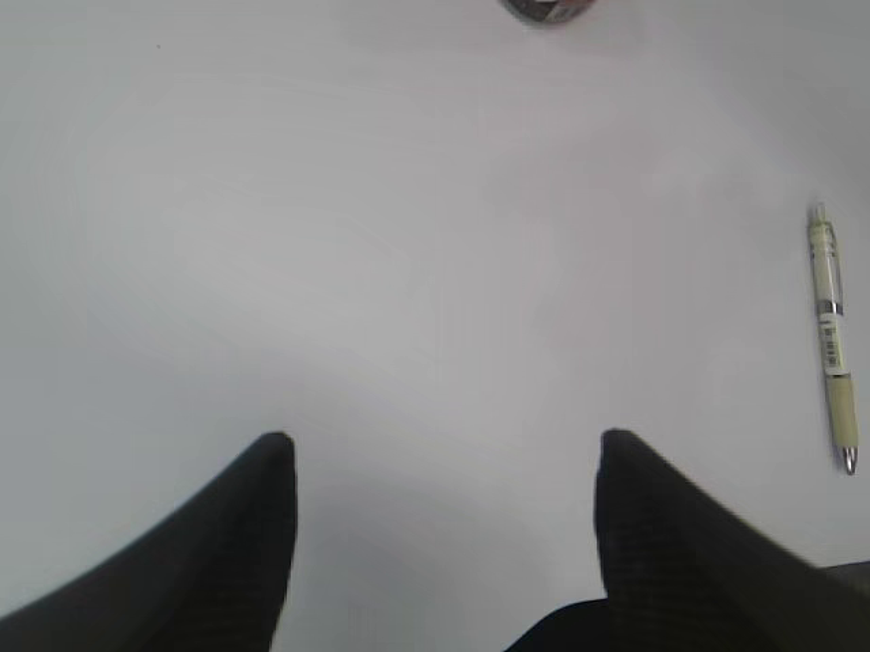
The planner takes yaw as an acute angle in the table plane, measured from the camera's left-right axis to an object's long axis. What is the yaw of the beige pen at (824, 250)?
86°.
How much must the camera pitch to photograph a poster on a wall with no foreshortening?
77°.
